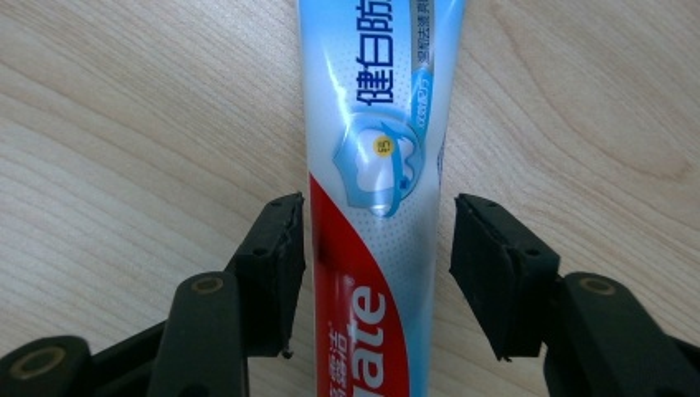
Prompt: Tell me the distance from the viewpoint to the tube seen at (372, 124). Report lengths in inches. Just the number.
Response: 4.0

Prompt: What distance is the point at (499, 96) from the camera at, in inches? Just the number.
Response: 5.0

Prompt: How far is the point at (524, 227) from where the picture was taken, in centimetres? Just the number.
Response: 8.0

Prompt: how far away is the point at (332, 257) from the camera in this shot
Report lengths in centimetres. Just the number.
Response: 9.0

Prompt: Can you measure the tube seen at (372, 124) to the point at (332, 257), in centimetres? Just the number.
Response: 3.8

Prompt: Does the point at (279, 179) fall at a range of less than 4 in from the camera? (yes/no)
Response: No

